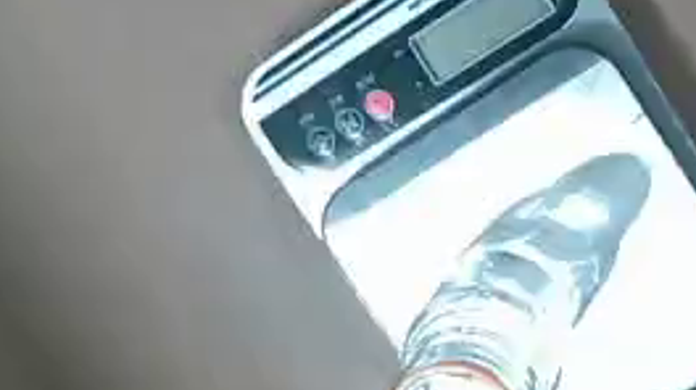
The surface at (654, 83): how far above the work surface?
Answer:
Around 0.018 meters.
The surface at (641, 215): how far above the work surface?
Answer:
Around 0.031 meters.
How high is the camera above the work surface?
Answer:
Around 0.403 meters.
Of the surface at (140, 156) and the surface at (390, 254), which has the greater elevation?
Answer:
The surface at (390, 254).
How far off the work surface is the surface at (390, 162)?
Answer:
Around 0.024 meters.
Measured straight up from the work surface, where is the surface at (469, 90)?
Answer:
Around 0.021 meters.
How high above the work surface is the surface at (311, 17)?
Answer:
Around 0.000 meters.
